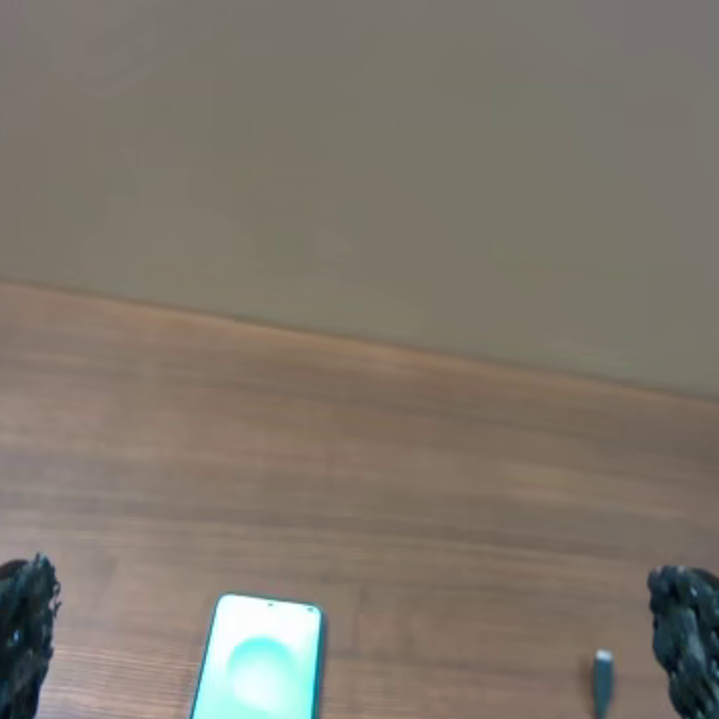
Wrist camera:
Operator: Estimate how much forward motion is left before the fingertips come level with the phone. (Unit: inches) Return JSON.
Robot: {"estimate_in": 7.5}
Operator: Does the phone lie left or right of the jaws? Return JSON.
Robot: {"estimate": "left"}
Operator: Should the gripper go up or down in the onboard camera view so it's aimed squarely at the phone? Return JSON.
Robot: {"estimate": "down"}
